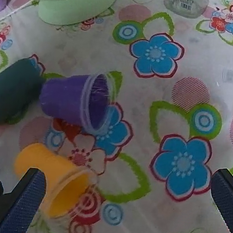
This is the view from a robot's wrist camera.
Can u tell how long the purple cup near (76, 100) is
93 millimeters
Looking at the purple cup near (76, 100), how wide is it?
60 millimeters
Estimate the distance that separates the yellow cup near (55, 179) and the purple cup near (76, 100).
88 millimeters
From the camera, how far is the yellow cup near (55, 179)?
205 millimeters
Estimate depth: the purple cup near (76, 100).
239 millimeters
